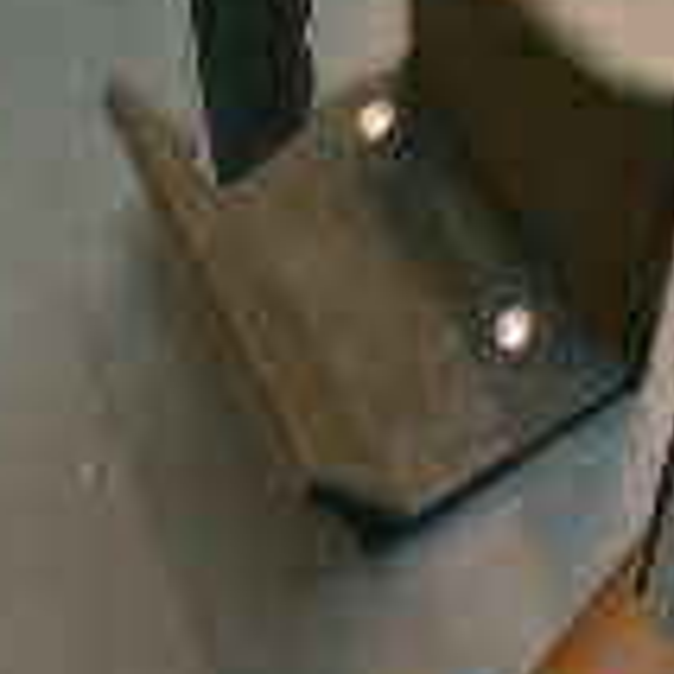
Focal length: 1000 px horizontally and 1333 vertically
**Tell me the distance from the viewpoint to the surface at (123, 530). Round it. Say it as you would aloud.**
twenty-five centimetres

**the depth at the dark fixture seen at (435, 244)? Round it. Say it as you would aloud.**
twenty-nine centimetres

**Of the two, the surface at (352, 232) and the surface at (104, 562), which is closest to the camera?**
the surface at (104, 562)

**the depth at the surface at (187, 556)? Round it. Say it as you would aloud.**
twenty-five centimetres

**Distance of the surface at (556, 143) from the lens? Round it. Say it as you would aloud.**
twenty-seven centimetres

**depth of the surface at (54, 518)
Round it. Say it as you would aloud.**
twenty-six centimetres

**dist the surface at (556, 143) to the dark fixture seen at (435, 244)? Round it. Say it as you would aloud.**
four centimetres

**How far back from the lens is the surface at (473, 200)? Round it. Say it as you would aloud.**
thirty centimetres

